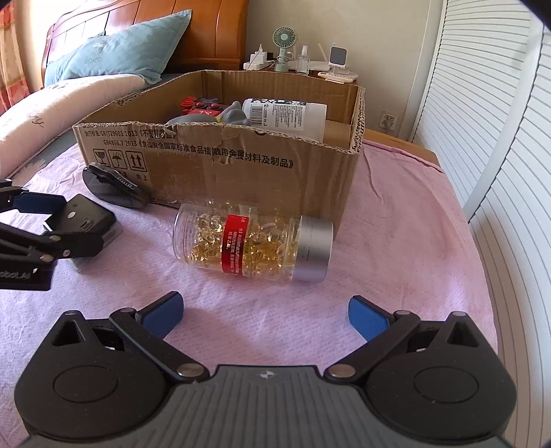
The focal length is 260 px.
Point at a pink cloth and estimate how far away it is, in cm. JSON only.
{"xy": [404, 249], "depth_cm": 18.9}
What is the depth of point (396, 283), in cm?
16.7
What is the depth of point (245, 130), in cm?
13.9
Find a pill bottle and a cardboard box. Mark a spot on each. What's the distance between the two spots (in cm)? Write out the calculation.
Pill bottle: at (228, 238), depth ≈ 14.0 cm
Cardboard box: at (295, 176), depth ≈ 15.1 cm
Gap across the image ≈ 5.3 cm
Depth gap = 15.1 − 14.0 = 1.1 cm
Total distance = √(gap across the image² + depth gap²) = √(5.3² + 1.1²) = 5.4 cm
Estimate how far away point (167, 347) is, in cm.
6.6
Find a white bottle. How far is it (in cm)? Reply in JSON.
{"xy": [303, 61], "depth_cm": 88.1}
